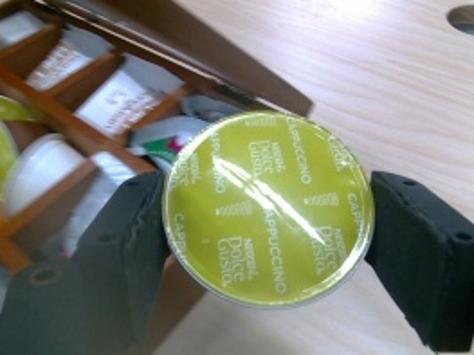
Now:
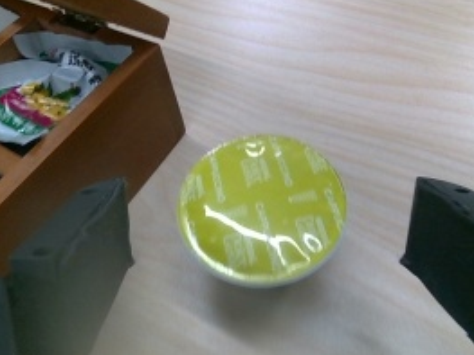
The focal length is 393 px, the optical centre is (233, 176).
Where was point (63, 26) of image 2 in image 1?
[220, 94]
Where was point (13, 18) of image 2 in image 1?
[180, 83]
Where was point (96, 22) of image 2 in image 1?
[247, 95]
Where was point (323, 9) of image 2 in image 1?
[411, 93]
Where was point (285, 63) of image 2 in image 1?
[379, 137]
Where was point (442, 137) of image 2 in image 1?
out of view
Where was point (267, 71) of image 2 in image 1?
[364, 142]
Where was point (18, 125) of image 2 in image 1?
hidden
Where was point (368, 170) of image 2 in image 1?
hidden
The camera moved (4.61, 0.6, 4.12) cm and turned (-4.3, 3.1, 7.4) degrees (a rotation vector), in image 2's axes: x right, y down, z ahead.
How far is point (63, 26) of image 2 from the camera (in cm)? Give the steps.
Same point in image 1: (220, 94)
Lens distortion: small
With the camera's turn undone = (220, 94) rotated by (4.3, -3.1, -7.4) degrees = (186, 66)
Parallax in x = 186 - 63 = 123 px
Pixels from centre = 186 - 233 = -47 px
Depth = (focal length · move right - pixels from centre · move ahead) / parallax = (393 · 4.61 - (-47) · 4.12) / 123 = (1811.73 - (-193.64)) / 123 = 2005.37 / 123 = 16.3 cm
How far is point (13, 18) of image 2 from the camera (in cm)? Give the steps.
Same point in image 1: (180, 83)
Lens distortion: small
With the camera's turn undone = (180, 83) rotated by (4.3, -3.1, -7.4) degrees = (143, 60)
Parallax in x = 143 - 13 = 130 px
Pixels from centre = 143 - 233 = -90 px
Depth = (focal length · move right - pixels from centre · move ahead) / parallax = (393 · 4.61 - (-90) · 4.12) / 130 = (1811.73 - (-370.8)) / 130 = 2182.53 / 130 = 16.8 cm
